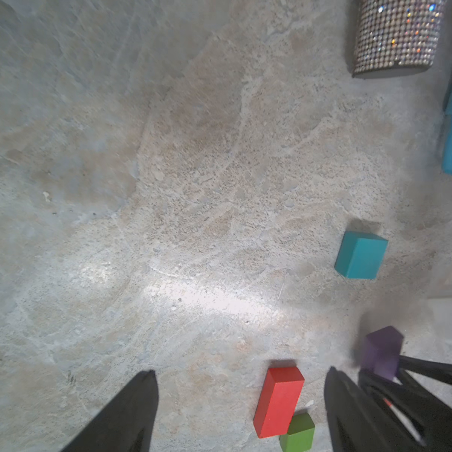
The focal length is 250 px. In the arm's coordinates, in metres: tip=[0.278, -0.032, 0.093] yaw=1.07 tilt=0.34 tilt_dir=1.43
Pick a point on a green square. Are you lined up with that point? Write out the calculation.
Green square: pixel (301, 422)
Going straight down, the gripper lands at: (204, 275)
Offset right in the picture ≈ 0.081 m
Offset up in the picture ≈ -0.157 m
Picture right, in the arm's axes = (cos(yaw), sin(yaw)) = (cos(1.07), sin(1.07)) = (0.480, 0.877)
Picture up, in the arm's axes = (-sin(yaw), cos(yaw)) = (-0.877, 0.480)
Move = offset right * picture right + offset up * picture up = 0.081 * (0.480, 0.877) + (-0.157) * (-0.877, 0.480) = (0.177, -0.004) m
Target = tip + move = (0.278, -0.032) + (0.177, -0.004) = (0.455, -0.036) m
Length of the move = sqrt(0.177^2 + (-0.004)^2) = 0.177 m
Lined up (within 0.02 m)? 0.177 >= 0.02, so no
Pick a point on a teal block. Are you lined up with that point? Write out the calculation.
Teal block: pixel (364, 247)
Going straight down, the gripper lands at: (204, 275)
Offset right in the picture ≈ 0.111 m
Offset up in the picture ≈ 0.011 m
Picture right, in the arm's axes = (cos(yaw), sin(yaw)) = (cos(1.07), sin(1.07)) = (0.480, 0.877)
Picture up, in the arm's axes = (-sin(yaw), cos(yaw)) = (-0.877, 0.480)
Move = offset right * picture right + offset up * picture up = 0.111 * (0.480, 0.877) + 0.011 * (-0.877, 0.480) = (0.044, 0.103) m
Target = tip + move = (0.278, -0.032) + (0.044, 0.103) = (0.322, 0.071) m
Length of the move = sqrt(0.044^2 + 0.103^2) = 0.112 m
Lined up (within 0.02 m)? 0.112 >= 0.02, so no
